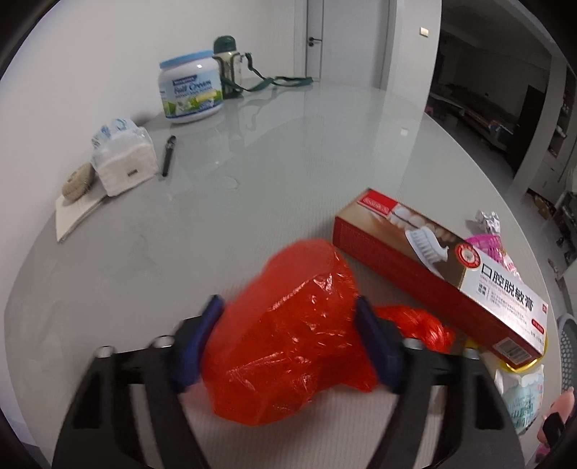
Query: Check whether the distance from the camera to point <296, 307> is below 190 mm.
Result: yes
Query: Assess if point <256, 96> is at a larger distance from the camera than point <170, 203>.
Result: yes
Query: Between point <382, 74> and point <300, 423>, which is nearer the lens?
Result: point <300, 423>
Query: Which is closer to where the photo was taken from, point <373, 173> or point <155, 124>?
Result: point <373, 173>
